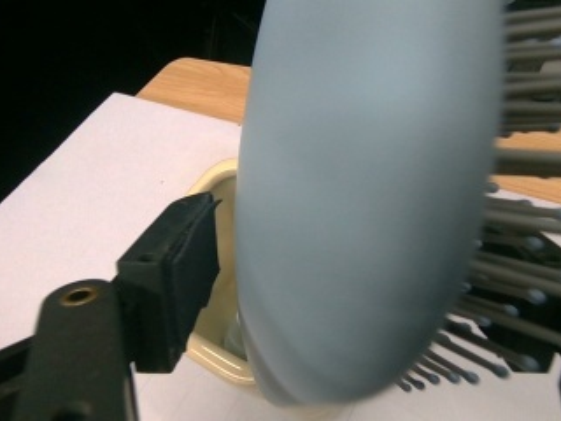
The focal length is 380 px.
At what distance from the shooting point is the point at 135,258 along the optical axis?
0.237 ft

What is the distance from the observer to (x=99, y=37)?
3.392 feet

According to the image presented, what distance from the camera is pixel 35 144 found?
0.97 m

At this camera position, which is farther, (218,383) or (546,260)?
(218,383)

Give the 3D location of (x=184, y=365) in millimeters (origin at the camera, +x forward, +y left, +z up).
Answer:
(242, 60, -97)

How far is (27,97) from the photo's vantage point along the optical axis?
36.44 inches

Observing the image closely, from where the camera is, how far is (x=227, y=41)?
136.8cm

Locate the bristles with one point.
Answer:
(544, 114)

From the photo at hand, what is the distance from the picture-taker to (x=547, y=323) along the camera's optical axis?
7.1 cm

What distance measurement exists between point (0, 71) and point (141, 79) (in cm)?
39.0

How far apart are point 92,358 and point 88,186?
357mm

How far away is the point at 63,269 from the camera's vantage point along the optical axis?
32.1 cm

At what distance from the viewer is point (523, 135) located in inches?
11.24

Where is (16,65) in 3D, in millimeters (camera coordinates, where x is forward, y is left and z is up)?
(888, 597, 328)

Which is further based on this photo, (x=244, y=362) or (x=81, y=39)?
(x=81, y=39)

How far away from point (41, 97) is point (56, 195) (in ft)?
2.39

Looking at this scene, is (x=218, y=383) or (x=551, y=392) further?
(x=218, y=383)
